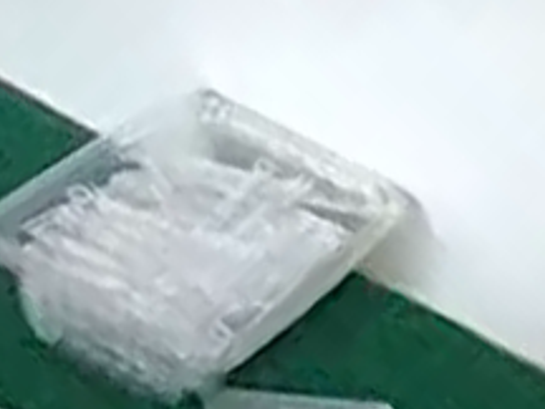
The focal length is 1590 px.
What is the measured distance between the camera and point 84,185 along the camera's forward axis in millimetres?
690

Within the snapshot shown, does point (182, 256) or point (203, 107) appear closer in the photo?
point (182, 256)

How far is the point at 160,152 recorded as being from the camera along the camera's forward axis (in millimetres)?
721

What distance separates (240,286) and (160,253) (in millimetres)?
38

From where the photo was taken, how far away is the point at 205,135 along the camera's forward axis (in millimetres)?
741

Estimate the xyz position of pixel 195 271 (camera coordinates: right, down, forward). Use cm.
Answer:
(-3.2, 2.8, 66.5)

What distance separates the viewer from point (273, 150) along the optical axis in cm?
74.6

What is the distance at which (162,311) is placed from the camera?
2.118 feet

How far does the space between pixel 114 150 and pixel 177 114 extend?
0.052 m

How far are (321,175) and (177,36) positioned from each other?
2.158 ft

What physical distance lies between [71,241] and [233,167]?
0.328 ft

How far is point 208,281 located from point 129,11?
2.390 feet

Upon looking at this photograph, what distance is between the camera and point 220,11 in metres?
1.333

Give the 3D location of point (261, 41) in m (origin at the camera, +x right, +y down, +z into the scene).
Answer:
(-0.010, -0.136, 1.344)

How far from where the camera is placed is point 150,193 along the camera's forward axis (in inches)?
27.41

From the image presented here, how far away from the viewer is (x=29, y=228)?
65.7 centimetres

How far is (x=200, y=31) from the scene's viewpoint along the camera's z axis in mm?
1367

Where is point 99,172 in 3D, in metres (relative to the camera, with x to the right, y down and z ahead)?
(-0.076, -0.014, 0.703)

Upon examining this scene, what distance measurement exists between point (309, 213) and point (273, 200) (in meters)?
0.017
